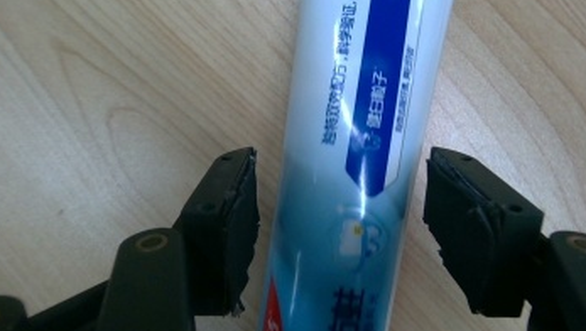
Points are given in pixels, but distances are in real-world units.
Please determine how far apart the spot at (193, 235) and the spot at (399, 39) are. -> 7.0 centimeters.
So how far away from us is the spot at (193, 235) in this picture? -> 7.0 centimeters.
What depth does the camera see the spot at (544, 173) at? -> 12.1 centimeters.
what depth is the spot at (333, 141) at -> 9.7 centimeters.
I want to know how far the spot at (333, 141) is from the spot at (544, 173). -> 8.0 centimeters.
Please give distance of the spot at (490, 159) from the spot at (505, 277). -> 6.4 centimeters.
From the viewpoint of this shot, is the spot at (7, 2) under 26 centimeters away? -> Yes.
